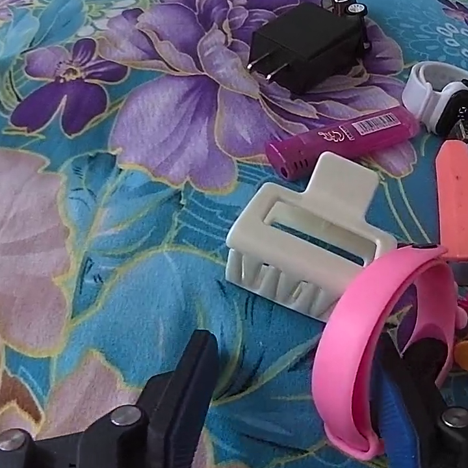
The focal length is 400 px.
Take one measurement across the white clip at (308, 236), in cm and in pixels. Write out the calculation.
Real size: about 5.8 cm
Opposite edges: (254, 293), (372, 170)
Size in the image = sqrt((372 - 254)^2 + (293 - 170)^2) = 170 px
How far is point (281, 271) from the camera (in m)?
0.118
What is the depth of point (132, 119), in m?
0.175
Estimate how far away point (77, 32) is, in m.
0.204
